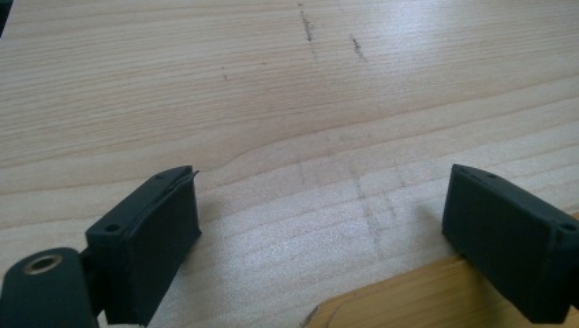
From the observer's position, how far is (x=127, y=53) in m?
0.140

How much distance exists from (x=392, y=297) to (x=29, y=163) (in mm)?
138

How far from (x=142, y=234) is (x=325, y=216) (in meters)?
0.059

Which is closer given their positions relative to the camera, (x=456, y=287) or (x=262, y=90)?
(x=456, y=287)

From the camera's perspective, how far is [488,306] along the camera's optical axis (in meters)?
0.082

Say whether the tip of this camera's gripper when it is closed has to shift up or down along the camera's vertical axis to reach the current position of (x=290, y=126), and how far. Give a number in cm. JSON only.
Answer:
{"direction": "up", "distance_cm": 2.3}

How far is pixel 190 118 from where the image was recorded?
0.401 ft

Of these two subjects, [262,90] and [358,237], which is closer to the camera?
[358,237]

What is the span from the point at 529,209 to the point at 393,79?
0.273ft

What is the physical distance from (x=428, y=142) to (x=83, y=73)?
153 mm

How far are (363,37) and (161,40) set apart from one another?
9.9 centimetres

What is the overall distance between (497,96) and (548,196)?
0.151ft

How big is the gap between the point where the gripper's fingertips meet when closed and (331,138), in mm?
19

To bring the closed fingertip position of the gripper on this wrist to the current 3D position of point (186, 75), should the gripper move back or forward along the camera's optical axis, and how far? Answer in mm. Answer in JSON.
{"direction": "forward", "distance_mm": 20}

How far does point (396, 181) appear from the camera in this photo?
108 mm

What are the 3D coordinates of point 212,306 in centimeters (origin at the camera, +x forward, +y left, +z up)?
(8.9, 2.4, -4.3)

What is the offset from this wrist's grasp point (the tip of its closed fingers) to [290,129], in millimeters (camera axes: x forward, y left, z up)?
(6, 10, 21)

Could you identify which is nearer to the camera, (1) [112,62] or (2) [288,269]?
(2) [288,269]

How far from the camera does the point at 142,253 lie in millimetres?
63

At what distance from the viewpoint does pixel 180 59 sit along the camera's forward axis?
13.8 cm

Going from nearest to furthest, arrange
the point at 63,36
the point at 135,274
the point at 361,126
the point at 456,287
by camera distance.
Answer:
the point at 135,274
the point at 456,287
the point at 361,126
the point at 63,36

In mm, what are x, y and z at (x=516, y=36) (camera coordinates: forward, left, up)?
(144, -111, 63)

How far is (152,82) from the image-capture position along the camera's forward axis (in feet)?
0.431

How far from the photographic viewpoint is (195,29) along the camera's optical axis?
0.485ft

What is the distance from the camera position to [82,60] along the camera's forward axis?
5.44 inches

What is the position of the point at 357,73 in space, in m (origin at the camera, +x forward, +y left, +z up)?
(0.133, -0.030, 0.041)

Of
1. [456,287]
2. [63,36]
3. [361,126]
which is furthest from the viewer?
[63,36]
